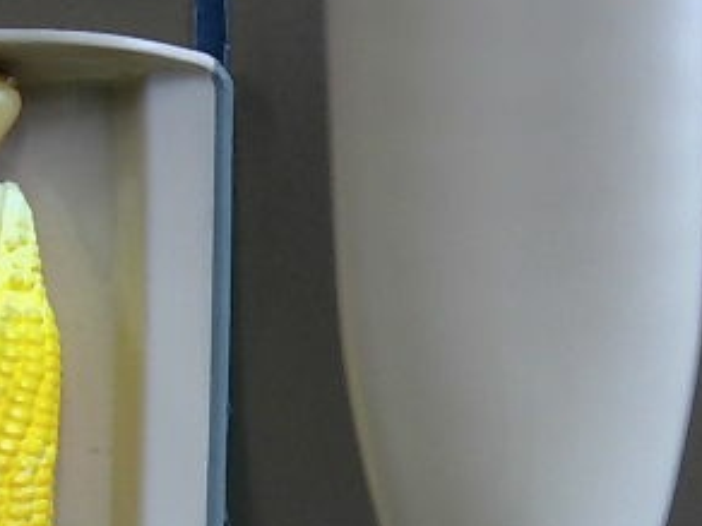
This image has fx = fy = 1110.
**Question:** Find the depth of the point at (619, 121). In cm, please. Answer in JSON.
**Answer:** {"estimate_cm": 12.4}

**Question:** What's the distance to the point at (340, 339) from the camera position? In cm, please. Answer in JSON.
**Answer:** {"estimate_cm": 30.0}

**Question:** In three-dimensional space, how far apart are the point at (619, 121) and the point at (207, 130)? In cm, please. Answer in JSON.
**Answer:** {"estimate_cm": 17.5}

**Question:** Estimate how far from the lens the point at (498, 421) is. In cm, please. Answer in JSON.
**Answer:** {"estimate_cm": 12.3}

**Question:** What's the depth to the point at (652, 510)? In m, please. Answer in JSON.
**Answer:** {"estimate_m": 0.131}

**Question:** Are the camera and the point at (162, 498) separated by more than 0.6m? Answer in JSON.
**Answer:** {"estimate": false}

